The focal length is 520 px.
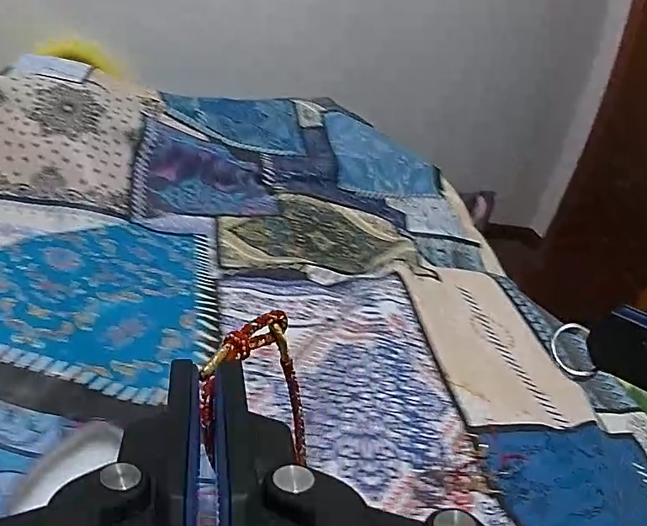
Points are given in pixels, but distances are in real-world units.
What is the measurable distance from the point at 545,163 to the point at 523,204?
0.720ft

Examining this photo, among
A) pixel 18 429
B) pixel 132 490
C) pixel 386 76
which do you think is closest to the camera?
pixel 132 490

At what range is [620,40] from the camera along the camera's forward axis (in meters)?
1.851

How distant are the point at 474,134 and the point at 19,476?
1.982m

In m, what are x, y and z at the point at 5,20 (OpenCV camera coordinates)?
(-0.851, -0.686, 1.122)

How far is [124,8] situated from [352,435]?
137.5cm

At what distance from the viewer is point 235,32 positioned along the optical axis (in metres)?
1.409

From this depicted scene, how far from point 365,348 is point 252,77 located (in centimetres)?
133.4

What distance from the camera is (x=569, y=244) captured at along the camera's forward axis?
2119 millimetres

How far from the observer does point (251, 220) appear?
0.577 m

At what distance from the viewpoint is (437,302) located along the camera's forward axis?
471 mm

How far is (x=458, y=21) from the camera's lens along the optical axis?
1637 millimetres

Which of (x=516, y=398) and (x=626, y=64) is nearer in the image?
(x=516, y=398)

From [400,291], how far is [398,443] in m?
0.170

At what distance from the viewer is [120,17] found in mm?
1257

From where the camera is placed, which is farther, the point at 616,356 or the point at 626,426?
the point at 626,426

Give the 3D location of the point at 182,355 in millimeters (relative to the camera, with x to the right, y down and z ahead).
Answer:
(-96, 65, 346)

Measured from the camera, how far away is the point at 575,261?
2068mm

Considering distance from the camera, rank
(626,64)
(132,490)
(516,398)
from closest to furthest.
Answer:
(132,490) → (516,398) → (626,64)

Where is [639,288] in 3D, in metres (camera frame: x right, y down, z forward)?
(1.184, 0.099, 1.656)

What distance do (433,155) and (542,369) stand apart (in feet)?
5.248

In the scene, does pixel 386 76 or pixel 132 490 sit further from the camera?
pixel 386 76

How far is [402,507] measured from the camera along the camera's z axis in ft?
0.823
